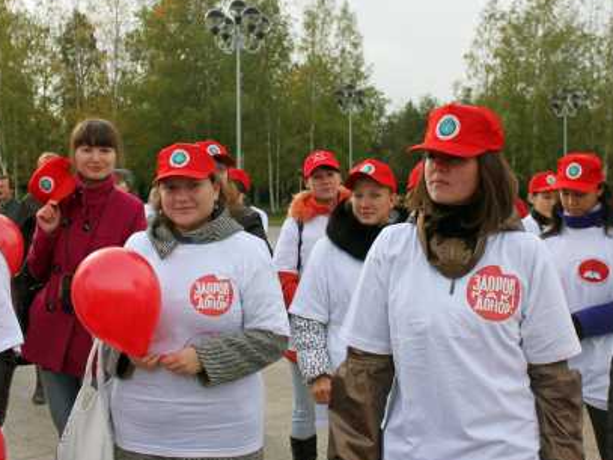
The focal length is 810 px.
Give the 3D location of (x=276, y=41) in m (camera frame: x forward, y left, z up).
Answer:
(39.88, 1.49, 9.35)

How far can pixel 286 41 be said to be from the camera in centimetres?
4046

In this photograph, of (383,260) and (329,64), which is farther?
(329,64)

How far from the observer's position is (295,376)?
5110 mm

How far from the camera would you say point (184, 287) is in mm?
3054

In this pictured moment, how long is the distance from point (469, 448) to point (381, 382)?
0.32 metres

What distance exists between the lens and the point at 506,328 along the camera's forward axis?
230 cm

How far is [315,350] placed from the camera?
3.94 metres

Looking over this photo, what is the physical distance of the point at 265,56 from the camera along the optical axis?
3952cm

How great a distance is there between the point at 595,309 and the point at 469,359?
2.29 metres

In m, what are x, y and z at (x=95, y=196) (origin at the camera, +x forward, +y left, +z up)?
(4.03, 1.05, 0.17)

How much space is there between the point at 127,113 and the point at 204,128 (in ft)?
12.6

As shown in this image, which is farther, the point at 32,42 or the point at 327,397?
the point at 32,42

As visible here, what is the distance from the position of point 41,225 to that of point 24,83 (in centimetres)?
3651

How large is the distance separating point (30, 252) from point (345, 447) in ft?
7.65

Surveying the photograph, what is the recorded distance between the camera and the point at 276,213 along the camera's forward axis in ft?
152

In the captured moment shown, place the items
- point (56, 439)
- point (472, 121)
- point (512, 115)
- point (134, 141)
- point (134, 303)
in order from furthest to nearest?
point (512, 115) > point (134, 141) > point (56, 439) > point (134, 303) > point (472, 121)

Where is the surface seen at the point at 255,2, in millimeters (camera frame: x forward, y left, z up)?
(38855, 2477, 11008)

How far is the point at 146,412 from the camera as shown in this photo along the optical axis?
9.88 ft

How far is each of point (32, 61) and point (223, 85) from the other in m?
9.47

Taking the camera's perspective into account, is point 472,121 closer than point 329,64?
Yes

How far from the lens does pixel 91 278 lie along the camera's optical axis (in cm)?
295

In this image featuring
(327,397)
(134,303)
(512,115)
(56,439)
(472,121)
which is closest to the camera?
(472,121)
